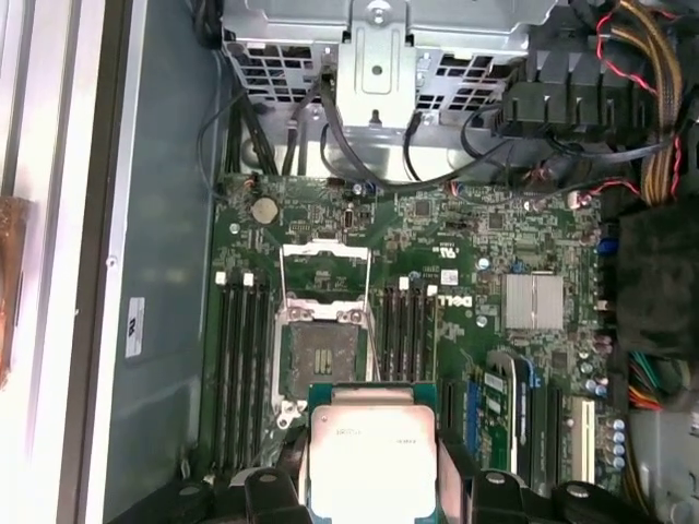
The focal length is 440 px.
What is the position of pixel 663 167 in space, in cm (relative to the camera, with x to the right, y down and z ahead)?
(20.2, -6.3, 27.4)

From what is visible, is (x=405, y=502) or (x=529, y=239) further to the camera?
(x=529, y=239)

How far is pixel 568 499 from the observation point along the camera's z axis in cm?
10.1

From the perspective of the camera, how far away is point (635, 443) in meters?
0.320

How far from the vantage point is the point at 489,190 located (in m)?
0.343

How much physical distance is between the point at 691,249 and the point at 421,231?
0.170 metres

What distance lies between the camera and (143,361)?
9.16 inches

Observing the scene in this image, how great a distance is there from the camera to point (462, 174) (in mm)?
332

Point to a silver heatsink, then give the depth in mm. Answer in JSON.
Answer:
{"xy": [534, 300], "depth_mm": 325}

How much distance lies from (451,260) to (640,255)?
12.6 cm

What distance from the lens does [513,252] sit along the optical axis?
0.338m

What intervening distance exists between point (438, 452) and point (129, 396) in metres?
0.159

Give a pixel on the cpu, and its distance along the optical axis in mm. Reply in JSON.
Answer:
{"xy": [371, 452], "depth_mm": 145}

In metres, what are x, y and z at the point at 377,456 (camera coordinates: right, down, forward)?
(0.010, 0.064, 0.145)

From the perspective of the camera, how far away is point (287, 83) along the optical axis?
1.060 ft

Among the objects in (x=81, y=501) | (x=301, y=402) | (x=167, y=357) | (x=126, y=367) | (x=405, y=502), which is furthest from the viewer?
(x=301, y=402)

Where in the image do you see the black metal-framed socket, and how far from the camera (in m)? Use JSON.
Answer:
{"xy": [319, 354], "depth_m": 0.328}

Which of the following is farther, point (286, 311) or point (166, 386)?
point (286, 311)

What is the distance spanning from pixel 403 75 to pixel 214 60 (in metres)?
0.153

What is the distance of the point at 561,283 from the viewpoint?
0.326 metres
